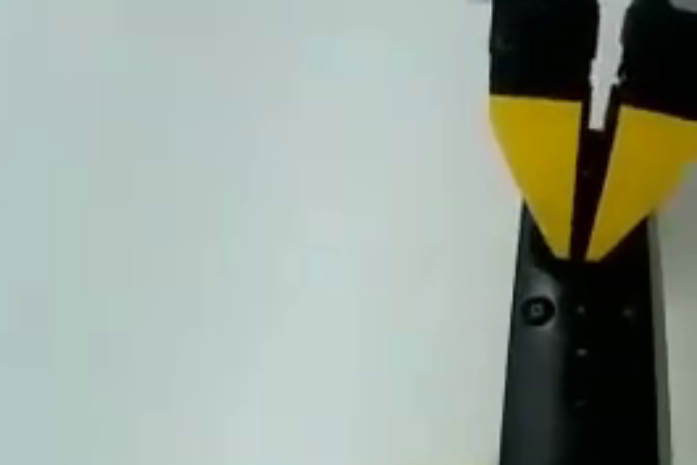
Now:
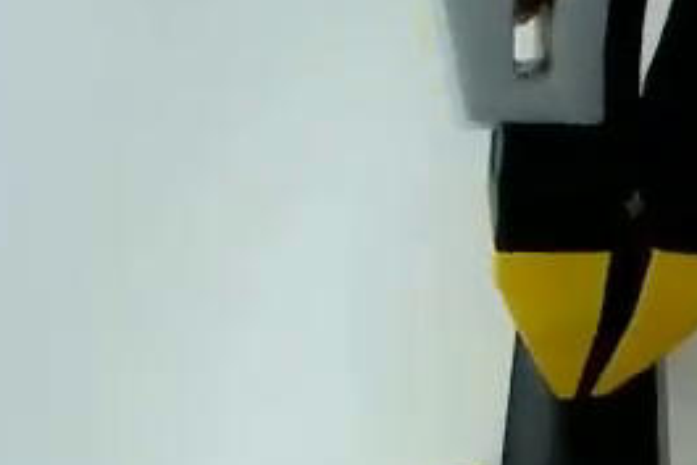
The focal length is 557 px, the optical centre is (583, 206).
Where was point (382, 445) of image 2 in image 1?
[406, 419]
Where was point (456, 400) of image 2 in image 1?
[477, 371]
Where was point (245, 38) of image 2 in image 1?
[252, 13]
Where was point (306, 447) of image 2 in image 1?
[331, 425]
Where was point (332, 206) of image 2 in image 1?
[347, 180]
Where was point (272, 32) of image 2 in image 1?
[278, 6]
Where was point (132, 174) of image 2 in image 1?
[145, 160]
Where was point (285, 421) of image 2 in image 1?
[309, 400]
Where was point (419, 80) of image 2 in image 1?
[429, 46]
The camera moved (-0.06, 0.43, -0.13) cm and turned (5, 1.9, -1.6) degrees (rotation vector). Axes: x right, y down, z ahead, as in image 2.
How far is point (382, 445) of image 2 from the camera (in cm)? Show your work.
Match in image 1: (406, 419)
Lens distortion: too large to triangulate
Depth by eye ≈ 12.8 cm
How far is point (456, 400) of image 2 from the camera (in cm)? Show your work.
Match in image 1: (477, 371)
Lens distortion: too large to triangulate
Depth by eye ≈ 14.0 cm
